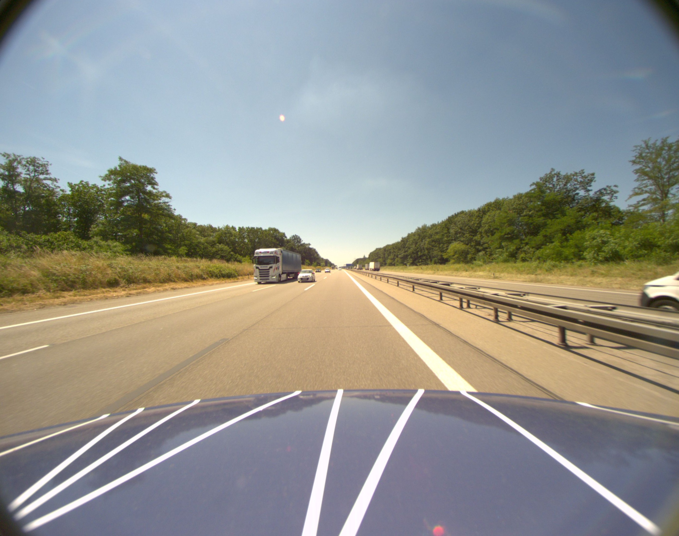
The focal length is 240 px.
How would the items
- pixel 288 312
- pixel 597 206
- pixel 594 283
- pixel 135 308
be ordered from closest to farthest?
pixel 288 312 → pixel 135 308 → pixel 594 283 → pixel 597 206

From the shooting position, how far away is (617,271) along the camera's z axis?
72.4ft

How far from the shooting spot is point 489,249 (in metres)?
59.6

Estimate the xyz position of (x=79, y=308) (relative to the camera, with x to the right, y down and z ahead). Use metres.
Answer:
(-12.86, 1.89, 11.74)

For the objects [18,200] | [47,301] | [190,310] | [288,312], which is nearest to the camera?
[288,312]

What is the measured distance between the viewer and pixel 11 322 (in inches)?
345

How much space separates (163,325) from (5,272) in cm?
1247

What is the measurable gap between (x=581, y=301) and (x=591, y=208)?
191ft

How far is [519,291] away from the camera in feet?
52.0

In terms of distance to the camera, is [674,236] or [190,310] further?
[674,236]

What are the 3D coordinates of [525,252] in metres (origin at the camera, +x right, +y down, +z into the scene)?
(30.85, -3.01, 39.84)

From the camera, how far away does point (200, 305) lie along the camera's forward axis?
11556 millimetres

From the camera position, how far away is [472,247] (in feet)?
220

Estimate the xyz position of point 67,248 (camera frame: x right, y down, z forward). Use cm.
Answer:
(-2632, -214, 2296)

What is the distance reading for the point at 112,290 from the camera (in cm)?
1630

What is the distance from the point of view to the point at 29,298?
1197 cm

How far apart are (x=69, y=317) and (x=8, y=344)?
14.1 ft

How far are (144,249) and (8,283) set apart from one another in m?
20.7

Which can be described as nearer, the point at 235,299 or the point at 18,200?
the point at 235,299

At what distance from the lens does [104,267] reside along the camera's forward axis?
17.2 m

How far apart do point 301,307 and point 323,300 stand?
198 cm

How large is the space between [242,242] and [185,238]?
63.0 ft

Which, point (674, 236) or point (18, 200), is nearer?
point (674, 236)
